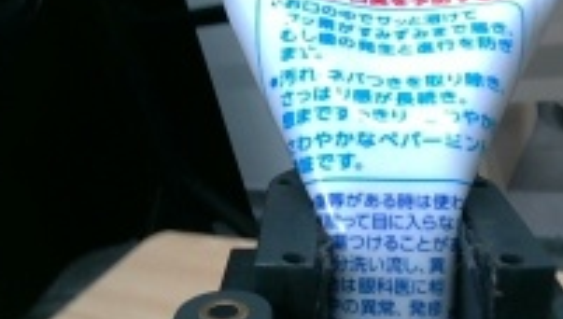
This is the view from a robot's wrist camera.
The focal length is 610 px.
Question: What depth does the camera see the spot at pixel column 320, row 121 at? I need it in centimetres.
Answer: 9 cm

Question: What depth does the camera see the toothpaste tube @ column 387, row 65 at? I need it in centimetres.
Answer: 9 cm

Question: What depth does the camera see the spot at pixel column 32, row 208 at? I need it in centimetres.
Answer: 137 cm

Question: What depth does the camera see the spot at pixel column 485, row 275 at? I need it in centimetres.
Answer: 8 cm

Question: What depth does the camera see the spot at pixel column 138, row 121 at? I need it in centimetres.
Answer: 145 cm

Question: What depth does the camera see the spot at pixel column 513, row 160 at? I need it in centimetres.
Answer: 171 cm

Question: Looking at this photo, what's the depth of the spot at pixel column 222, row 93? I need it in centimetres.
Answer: 172 cm

